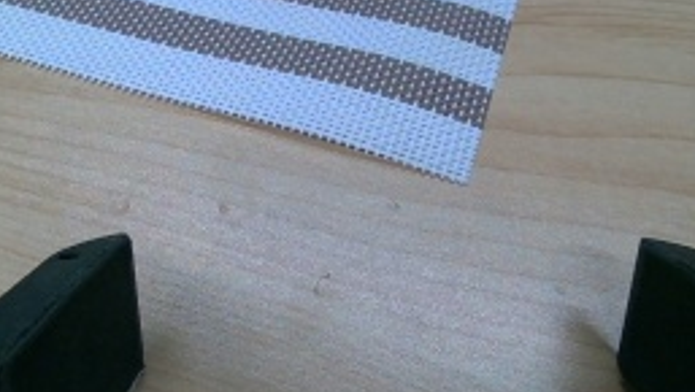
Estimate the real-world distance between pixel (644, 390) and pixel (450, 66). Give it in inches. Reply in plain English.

About 3.0 inches.

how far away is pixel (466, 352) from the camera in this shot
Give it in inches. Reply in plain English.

About 4.0 inches.

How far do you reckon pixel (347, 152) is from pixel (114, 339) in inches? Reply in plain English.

I'd say 2.4 inches.

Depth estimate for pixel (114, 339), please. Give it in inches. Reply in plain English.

Around 3.0 inches.

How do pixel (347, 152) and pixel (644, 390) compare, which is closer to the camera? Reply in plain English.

It's pixel (644, 390).

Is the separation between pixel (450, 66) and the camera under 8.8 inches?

Yes.

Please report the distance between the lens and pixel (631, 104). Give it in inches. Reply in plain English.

Approximately 5.2 inches.

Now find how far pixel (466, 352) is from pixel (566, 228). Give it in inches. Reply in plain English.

Close to 1.3 inches.

